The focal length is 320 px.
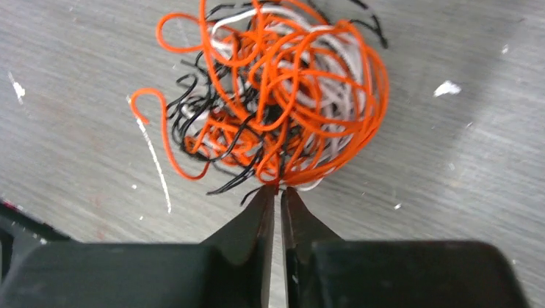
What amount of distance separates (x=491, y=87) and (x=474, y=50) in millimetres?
18

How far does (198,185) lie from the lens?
0.665ft

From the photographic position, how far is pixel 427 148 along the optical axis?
0.505 ft

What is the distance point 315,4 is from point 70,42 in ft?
0.530

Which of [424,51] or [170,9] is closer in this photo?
[424,51]

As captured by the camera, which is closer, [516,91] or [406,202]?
[516,91]

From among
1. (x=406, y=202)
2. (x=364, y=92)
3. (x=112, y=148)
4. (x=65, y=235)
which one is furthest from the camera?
(x=65, y=235)

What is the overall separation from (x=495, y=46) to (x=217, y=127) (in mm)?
128

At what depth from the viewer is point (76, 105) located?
0.722 ft

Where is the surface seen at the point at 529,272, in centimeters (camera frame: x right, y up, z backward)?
(12.7, -5.9, -15.1)

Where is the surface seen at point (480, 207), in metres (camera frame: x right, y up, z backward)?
(0.103, -0.027, -0.152)

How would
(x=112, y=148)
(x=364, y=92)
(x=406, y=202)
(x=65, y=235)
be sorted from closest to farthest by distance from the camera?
(x=364, y=92) < (x=406, y=202) < (x=112, y=148) < (x=65, y=235)

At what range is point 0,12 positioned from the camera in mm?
222

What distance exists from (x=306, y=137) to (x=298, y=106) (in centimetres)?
1.5

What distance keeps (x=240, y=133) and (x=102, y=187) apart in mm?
146

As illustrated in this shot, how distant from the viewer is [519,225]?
0.148 meters

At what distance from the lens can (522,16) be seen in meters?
0.130

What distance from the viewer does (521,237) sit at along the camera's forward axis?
14.9 centimetres

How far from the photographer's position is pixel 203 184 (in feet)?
0.660

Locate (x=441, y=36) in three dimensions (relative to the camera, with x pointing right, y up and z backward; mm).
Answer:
(77, 54, -141)

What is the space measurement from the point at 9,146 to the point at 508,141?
333mm

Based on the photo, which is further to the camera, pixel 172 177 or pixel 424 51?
pixel 172 177

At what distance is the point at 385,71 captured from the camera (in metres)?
0.142
